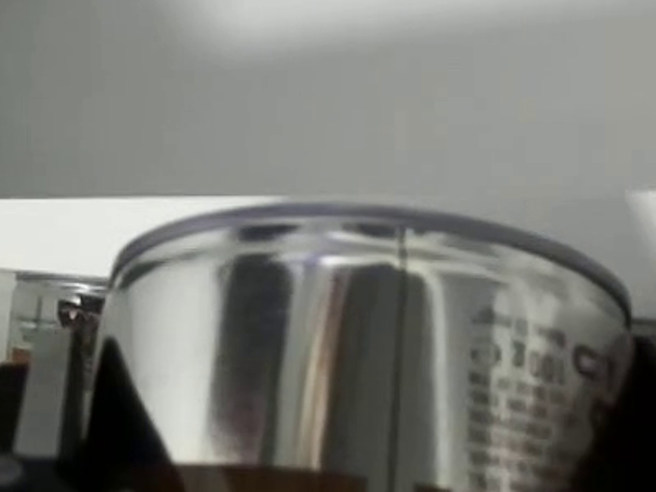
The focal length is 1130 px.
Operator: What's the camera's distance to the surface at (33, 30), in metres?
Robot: about 0.762 metres
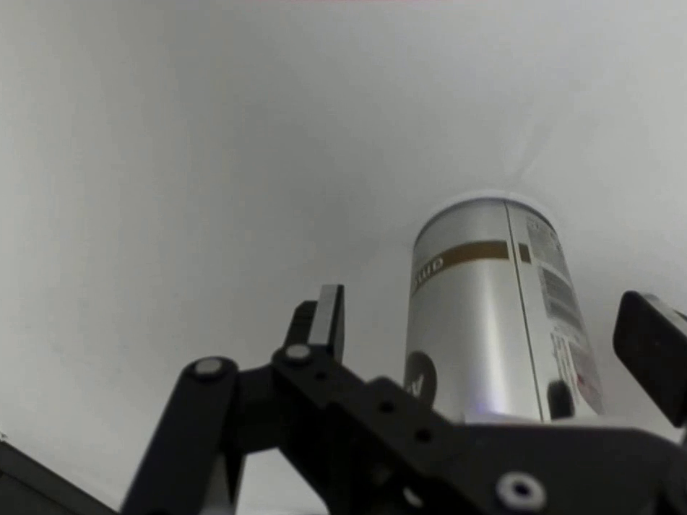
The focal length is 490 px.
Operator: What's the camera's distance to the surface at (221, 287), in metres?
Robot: about 0.297 metres
